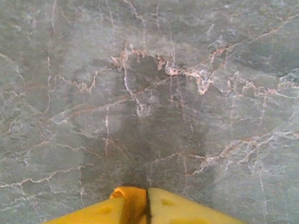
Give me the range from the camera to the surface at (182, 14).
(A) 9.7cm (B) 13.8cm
(A)
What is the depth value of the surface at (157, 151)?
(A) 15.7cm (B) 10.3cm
(B)
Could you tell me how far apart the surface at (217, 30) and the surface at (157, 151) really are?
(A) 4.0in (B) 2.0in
(B)
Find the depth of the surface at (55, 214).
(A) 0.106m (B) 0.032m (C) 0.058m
(A)
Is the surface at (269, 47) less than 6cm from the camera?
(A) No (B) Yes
(A)
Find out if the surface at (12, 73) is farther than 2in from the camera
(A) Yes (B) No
(A)
